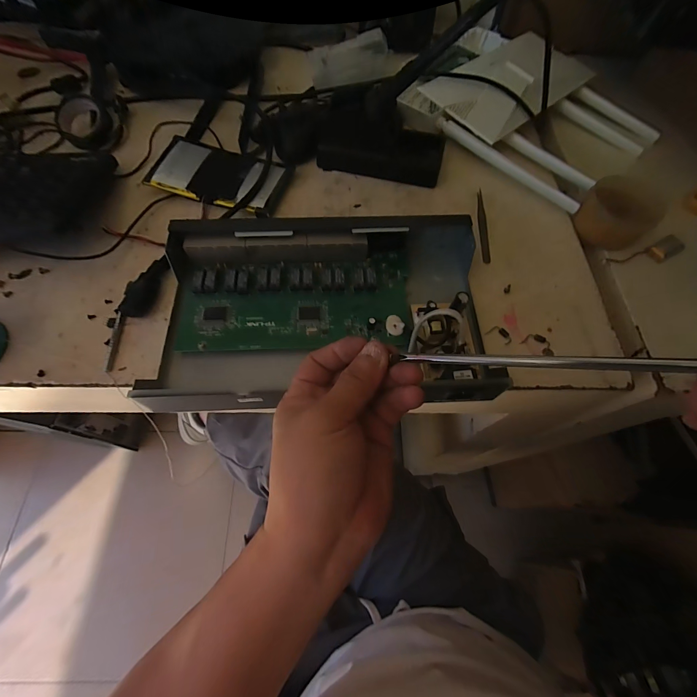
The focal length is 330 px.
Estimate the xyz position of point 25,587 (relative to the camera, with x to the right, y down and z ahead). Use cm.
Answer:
(-79.9, 58.9, 82.5)

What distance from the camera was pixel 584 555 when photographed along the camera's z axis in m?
0.680

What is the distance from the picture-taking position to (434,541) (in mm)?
418

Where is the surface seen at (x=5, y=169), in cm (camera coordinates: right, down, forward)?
(-36.3, -18.9, 35.3)

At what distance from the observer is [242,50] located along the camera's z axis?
1.525 ft

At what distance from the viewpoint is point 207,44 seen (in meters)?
0.469

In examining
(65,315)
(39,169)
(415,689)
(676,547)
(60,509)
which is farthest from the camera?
(60,509)

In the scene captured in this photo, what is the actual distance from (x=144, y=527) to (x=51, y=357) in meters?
0.815

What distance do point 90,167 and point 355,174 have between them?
29.9 cm

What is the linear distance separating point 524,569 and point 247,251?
957 mm

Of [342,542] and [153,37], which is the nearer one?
[342,542]

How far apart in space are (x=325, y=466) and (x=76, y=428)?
2.779 ft

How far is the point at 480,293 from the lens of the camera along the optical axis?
0.342 m

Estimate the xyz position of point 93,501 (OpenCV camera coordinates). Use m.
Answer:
(-0.694, 0.417, 0.909)

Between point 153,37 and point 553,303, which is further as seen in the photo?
point 153,37

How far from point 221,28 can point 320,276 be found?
17.44 inches

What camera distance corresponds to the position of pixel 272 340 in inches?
12.01

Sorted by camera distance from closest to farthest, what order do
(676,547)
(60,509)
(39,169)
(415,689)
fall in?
(415,689), (39,169), (676,547), (60,509)

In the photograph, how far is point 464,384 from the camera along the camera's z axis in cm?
26.3

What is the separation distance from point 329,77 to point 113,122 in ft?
0.921

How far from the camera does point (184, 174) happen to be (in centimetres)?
37.9

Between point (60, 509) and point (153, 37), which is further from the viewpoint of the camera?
point (60, 509)

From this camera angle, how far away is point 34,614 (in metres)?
0.804
